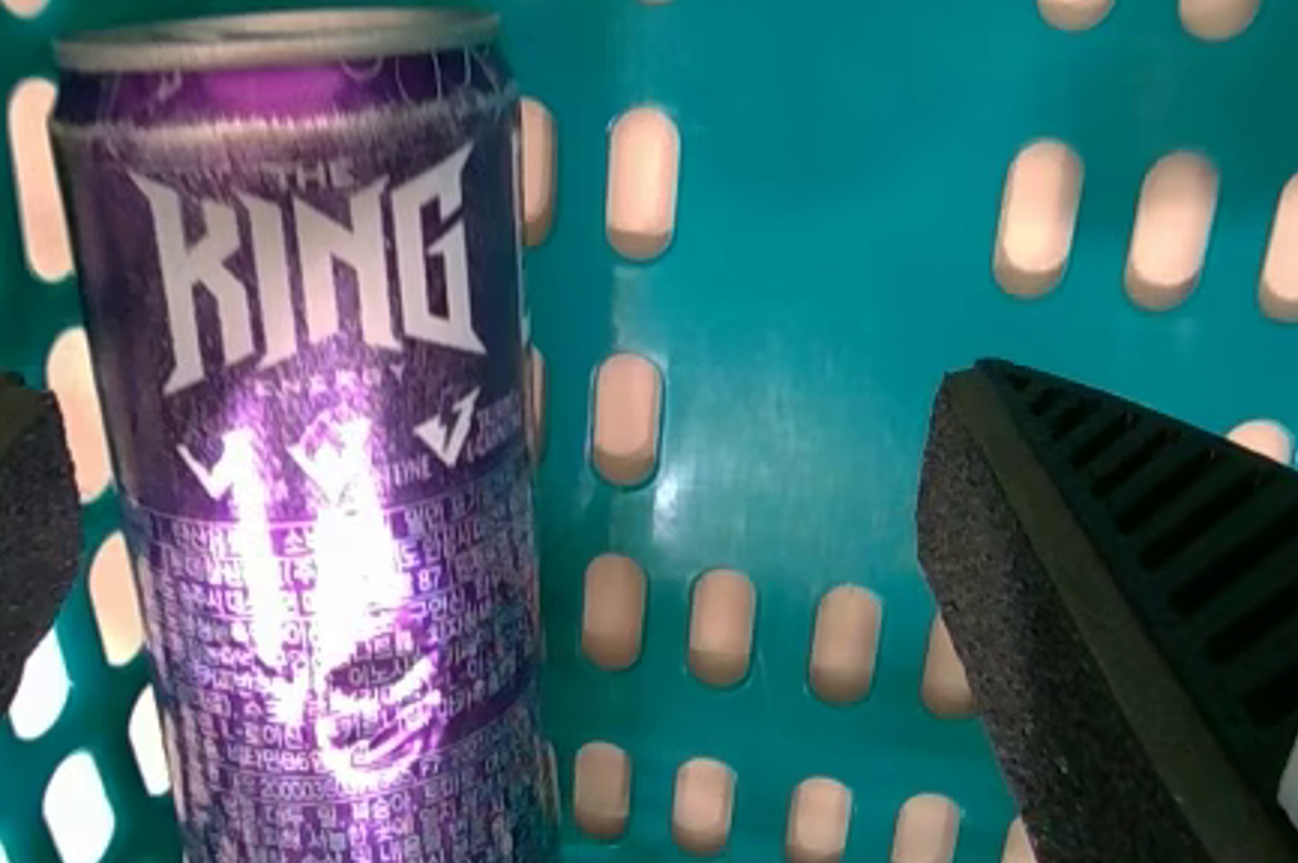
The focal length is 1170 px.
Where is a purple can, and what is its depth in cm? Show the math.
Position in the image: (343, 531)
Edge pixels: (127, 540), (531, 517)
Size in the image = √((531 − 127)² + (540 − 517)²) = 405 px
True size ≈ 4.9 cm
Distance = focal length × true size ÷ size in the image = 1170 × 4.9 ÷ 405 = 14.2 cm
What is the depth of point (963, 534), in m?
0.107
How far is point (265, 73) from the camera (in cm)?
11.7
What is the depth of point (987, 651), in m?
0.101
